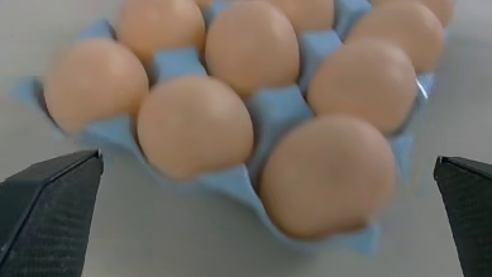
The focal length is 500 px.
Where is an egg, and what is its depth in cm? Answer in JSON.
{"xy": [329, 173], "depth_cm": 14.8}
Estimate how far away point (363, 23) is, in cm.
22.6
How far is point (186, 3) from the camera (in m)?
0.21
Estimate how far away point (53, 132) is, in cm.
21.3
